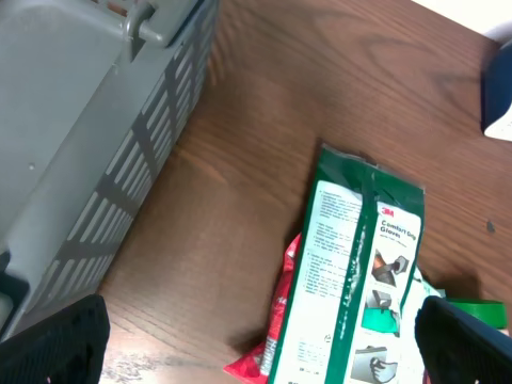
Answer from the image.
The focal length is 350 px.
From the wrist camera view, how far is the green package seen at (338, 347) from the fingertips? That's about 27.3 cm.
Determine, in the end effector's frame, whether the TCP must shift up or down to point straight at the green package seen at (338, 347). Move the gripper down.
